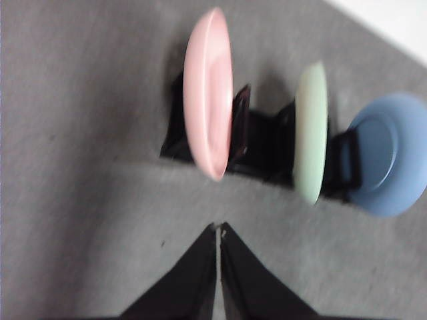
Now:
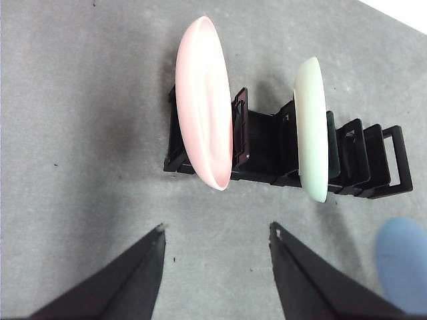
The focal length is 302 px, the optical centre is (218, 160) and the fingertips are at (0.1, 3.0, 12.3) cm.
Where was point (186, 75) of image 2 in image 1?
[195, 65]
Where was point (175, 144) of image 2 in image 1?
[175, 131]
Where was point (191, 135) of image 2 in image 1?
[194, 124]
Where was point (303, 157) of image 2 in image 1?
[300, 156]
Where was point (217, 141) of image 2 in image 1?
[216, 132]
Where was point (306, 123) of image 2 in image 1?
[306, 123]
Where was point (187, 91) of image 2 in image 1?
[194, 82]
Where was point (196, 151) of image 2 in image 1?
[198, 140]
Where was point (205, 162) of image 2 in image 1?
[206, 152]
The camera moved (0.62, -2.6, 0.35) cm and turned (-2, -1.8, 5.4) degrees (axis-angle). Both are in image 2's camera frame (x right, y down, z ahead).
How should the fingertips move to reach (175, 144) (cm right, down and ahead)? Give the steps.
Same point in image 1: (175, 131)
Lens distortion: small
Corrected for the turn = (175, 131) rotated by (2, 1.8, -5.4) degrees = (181, 124)
Shift in y = 124 − 144 = -20 px
Pixels from centre = 124 − 160 = -36 px
Depth = (focal length × move down − pixels from centre × move ahead) / shift = (302 × (-2.6) − (-36) × 0.35) / (-20) = (-785.2 − (-12.6)) / (-20) = -772.6 / (-20) = 38.6 cm
Right of the camera = (x − centre x) × depth / focal length = (175 − 218) × 38.6 / 302 = -5.5 cm
Down from the camera = (y − centre y) × depth / focal length = (144 − 160) × 38.6 / 302 = -2.0 cm
From the fingertips = (right, down, depth) − fingertips = (-5.5, -2.0, 38.6) − (0.1, 3.0, 12.3) = (-5.6, -5.0, 26.3) cm
Between the fingers? no
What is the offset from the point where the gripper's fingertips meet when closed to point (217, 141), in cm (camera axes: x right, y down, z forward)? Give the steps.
Same point in image 1: (216, 132)
Lens distortion: small
Corrected for the turn = (216, 132) rotated by (2, 1.8, -5.4) degrees = (222, 121)
Shift in y = 121 − 141 = -20 px
Pixels from centre = 121 − 160 = -39 px
Depth = (focal length × move down − pixels from centre × move ahead) / shift = (302 × (-2.6) − (-39) × 0.35) / (-20) = (-785.2 − (-13.65)) / (-20) = -771.55 / (-20) = 38.6 cm
Right of the camera = (x − centre x) × depth / focal length = (217 − 218) × 38.6 / 302 = -0.1 cm
Down from the camera = (y − centre y) × depth / focal length = (141 − 160) × 38.6 / 302 = -2.4 cm
From the fingertips = (right, down, depth) − fingertips = (-0.1, -2.4, 38.6) − (0.1, 3.0, 12.3) = (-0.2, -5.4, 26.3) cm
Between the fingers? no
